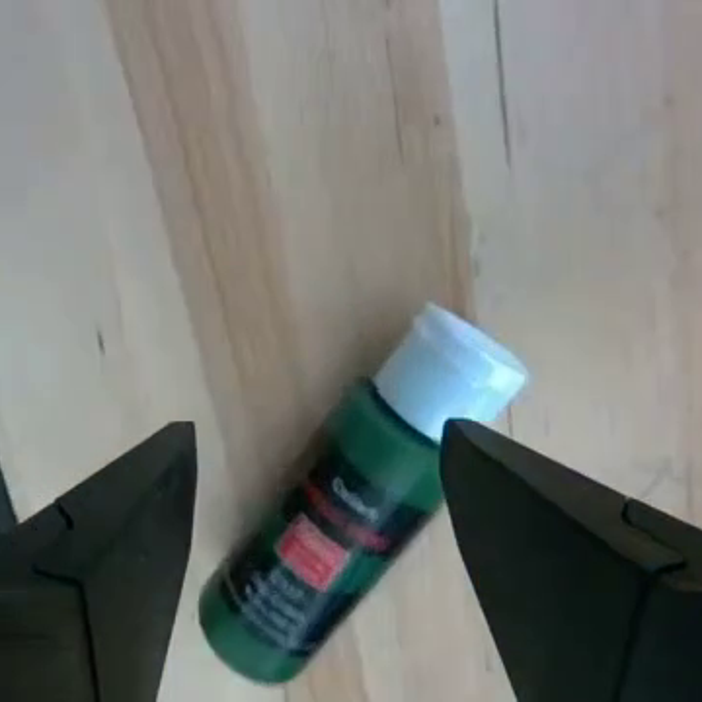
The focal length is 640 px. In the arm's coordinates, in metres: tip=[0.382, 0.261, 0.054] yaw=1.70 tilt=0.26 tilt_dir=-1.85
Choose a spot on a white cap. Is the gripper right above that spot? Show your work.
White cap: pixel (453, 371)
Spot straight below the gripper: (360, 392)
Offset right in the image ≈ 0.019 m
Offset up in the image ≈ 0.008 m
Image right, in the arm's axes = (cos(yaw), sin(yaw)) = (cos(1.70), sin(1.70)) = (-0.129, 0.992)
Image up, in the arm's axes = (-sin(yaw), cos(yaw)) = (-0.992, -0.129)
Move = offset right × image right + offset up × image up = 0.019 × (-0.129, 0.992) + 0.008 × (-0.992, -0.129) = (-0.010, 0.018) m
Goal = tip + move = (0.382, 0.261) + (-0.010, 0.018) = (0.372, 0.279) m
Length of the move = √((-0.010)² + 0.018²) = 0.021 m
Lined up (within 0.02 m)? 0.021 ≥ 0.02, so no
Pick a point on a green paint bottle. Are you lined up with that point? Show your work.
Green paint bottle: pixel (326, 527)
Spot straight below the gripper: (360, 392)
Offset right in the image ≈ -0.005 m
Offset up in the image ≈ -0.029 m
Image right, in the arm's axes = (cos(yaw), sin(yaw)) = (cos(1.70), sin(1.70)) = (-0.129, 0.992)
Image up, in the arm's axes = (-sin(yaw), cos(yaw)) = (-0.992, -0.129)
Move = offset right × image right + offset up × image up = -0.005 × (-0.129, 0.992) + (-0.029) × (-0.992, -0.129) = (0.029, -0.001) m
Goal = tip + move = (0.382, 0.261) + (0.029, -0.001) = (0.411, 0.260) m
Length of the move = √(0.029² + (-0.001)²) = 0.029 m
Lined up (within 0.02 m)? 0.029 ≥ 0.02, so no
